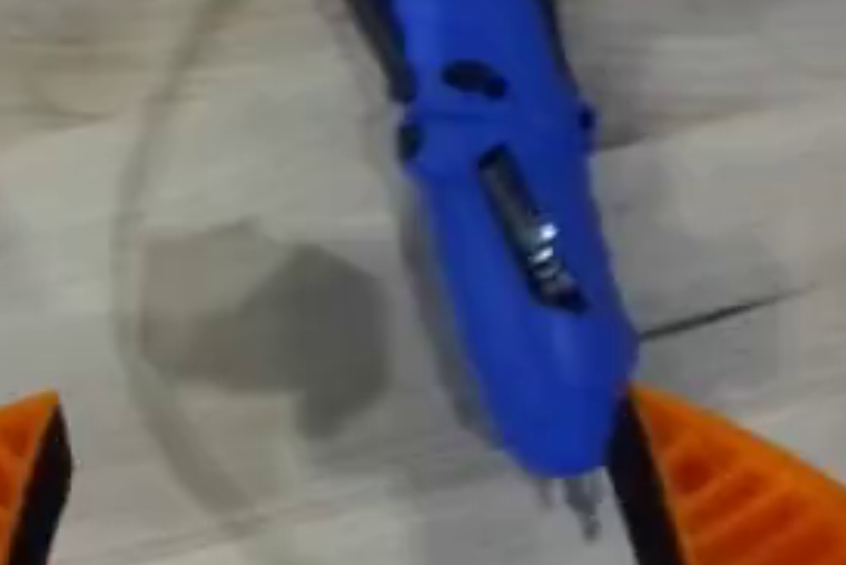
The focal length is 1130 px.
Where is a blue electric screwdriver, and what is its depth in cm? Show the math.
Pixel: (452, 4)
Edge pixels: (408, 171), (592, 116)
Size in the image = √((592 - 408)² + (171 - 116)²) = 192 px
Actual size ≈ 5.2 cm
Depth = focal length × actual size / size in the image = 1130 × 5.2 / 192 = 30.6 cm
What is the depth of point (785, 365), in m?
0.354
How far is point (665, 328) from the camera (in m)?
0.352
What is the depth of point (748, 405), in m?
0.356
